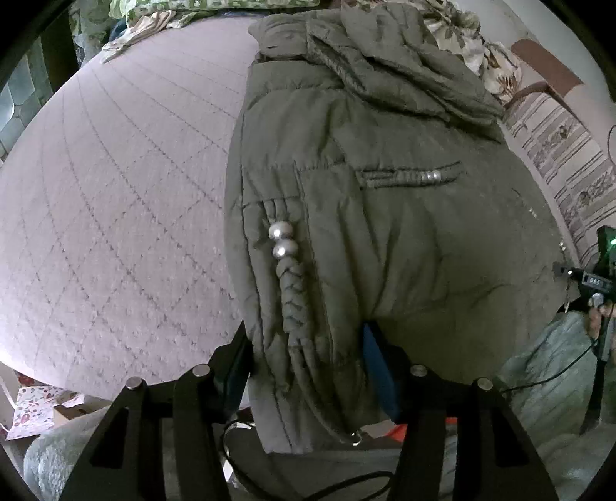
### Which is further off, pixel column 409, row 453 or the pale quilted mattress cover seen at column 115, row 212? Reply in plain English.
The pale quilted mattress cover seen at column 115, row 212, by depth.

### Am I right that pixel column 410, row 205 is closer to the camera than pixel column 405, row 316, or not?
nope

### What's the range from the camera to pixel column 291, row 178? Tell me briefly.
119 mm from the camera.

